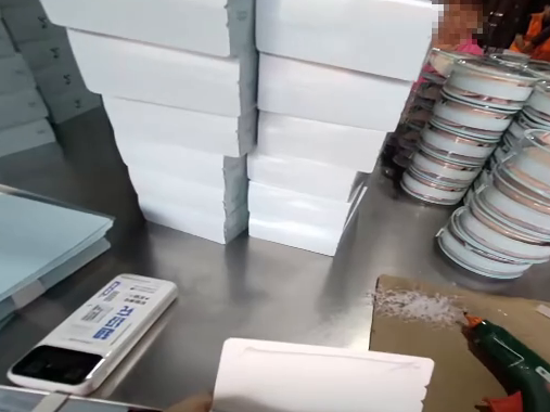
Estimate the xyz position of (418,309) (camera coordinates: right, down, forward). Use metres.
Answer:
(0.184, 0.177, 0.406)

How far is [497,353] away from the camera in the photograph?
12.75 inches

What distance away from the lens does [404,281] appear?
457 mm

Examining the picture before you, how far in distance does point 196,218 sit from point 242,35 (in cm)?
30.9

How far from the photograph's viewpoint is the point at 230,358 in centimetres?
22.5

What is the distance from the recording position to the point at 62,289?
1.554ft

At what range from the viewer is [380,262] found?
26.73 inches

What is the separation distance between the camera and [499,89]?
19.76 inches

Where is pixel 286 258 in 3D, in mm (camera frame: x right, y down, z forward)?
(20, 109, 537)

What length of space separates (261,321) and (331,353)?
0.345 m

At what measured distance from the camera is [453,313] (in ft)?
1.314

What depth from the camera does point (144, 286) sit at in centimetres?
41.9

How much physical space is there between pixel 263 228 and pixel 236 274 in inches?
5.93

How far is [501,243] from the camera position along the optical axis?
43.5 centimetres

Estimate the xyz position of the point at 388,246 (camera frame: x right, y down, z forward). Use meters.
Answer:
(0.240, 0.112, 0.690)
